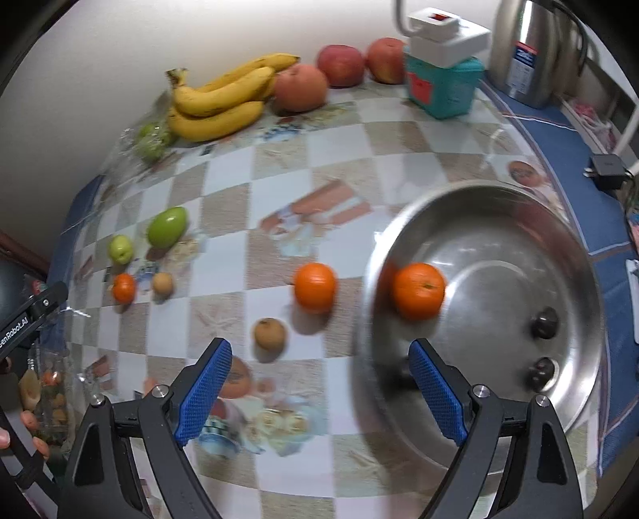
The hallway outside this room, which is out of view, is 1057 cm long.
Input: Assess if the brown fruit at (270, 333) is at a larger distance from the camera than the surface at (198, 287). True or false?
Output: False
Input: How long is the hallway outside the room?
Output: 1057 cm
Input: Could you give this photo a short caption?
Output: Robot gripper above a fruit-covered table
Input: Which has the lower depth value, the surface at (153, 164) or the teal box at (439, 88)?
Output: teal box at (439, 88)
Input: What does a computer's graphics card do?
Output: It processes images and video so they can be shown on a screen.
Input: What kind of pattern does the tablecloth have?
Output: It has a checked pattern of pale and beige squares, with some printed pictures of food.
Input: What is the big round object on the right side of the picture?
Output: It's a shiny metal bowl.
